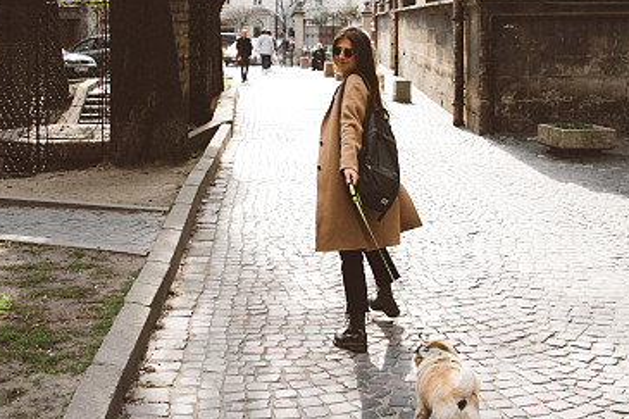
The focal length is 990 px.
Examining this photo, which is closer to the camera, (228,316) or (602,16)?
(228,316)

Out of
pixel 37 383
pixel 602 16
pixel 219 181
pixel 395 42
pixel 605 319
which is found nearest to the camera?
pixel 37 383

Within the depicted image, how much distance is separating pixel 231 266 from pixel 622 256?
2.99 metres

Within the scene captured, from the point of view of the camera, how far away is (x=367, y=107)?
555 cm

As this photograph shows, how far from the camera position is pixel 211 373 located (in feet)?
17.5

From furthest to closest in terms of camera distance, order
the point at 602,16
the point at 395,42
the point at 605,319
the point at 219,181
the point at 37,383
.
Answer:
the point at 395,42, the point at 602,16, the point at 219,181, the point at 605,319, the point at 37,383

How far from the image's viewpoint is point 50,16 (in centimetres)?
1693

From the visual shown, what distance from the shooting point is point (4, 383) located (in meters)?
4.61

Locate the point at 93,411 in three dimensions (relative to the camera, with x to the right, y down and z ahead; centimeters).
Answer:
(-96, 87, 429)

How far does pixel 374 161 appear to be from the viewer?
5.53 metres

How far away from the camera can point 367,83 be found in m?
5.57

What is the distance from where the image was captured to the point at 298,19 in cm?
5450

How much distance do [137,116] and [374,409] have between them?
26.1 ft

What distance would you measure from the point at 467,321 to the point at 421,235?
2374mm

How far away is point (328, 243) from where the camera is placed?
5.58 meters

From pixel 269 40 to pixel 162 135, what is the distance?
1042 inches

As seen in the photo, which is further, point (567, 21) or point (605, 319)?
point (567, 21)

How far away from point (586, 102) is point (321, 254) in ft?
23.1

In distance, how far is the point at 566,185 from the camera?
10.6 m

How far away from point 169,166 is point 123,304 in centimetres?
646

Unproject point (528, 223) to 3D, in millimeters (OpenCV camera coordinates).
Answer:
(1872, 106, 8973)

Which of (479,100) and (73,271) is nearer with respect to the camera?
(73,271)

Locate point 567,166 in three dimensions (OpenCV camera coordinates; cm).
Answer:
(288, -51, 1162)
